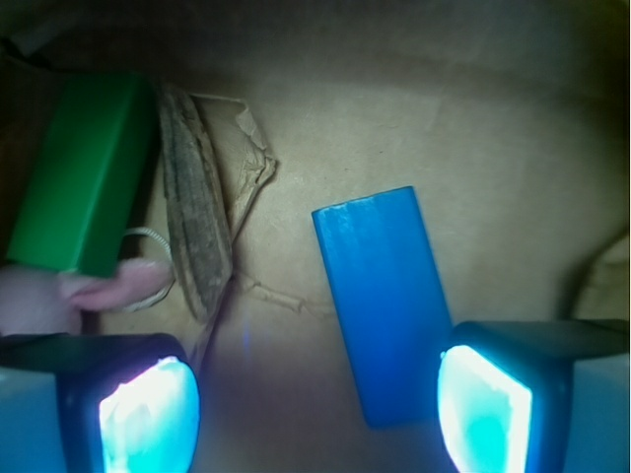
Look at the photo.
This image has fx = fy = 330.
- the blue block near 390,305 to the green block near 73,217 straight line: 90 millimetres
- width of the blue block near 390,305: 28 millimetres
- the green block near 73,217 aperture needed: 31 millimetres
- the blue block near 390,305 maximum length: 61 millimetres
